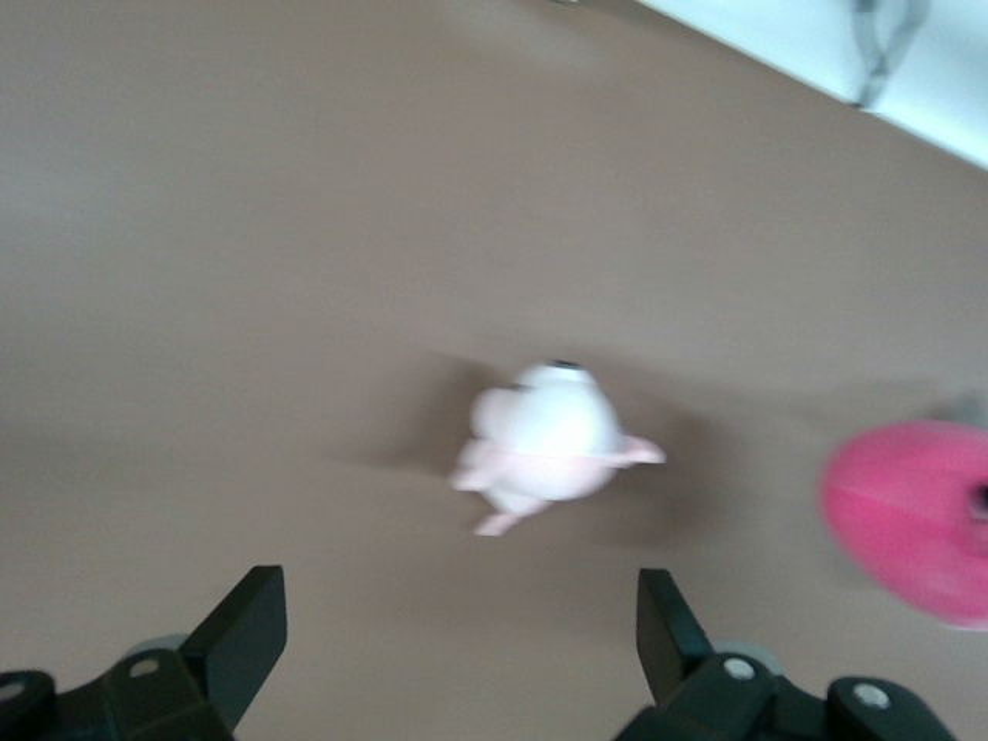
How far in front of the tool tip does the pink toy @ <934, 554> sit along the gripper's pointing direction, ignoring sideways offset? 0.239 m ahead.
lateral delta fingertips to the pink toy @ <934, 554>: 0.311 m right to line up with the pink toy @ <934, 554>.
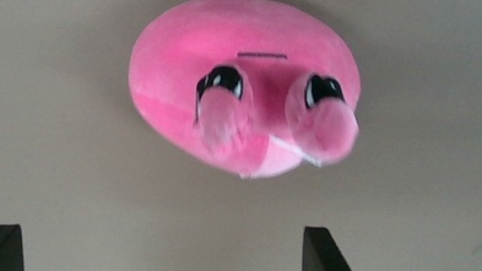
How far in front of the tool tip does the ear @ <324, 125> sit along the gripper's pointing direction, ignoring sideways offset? 0.123 m ahead.
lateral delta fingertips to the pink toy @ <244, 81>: 0.043 m right to line up with the pink toy @ <244, 81>.
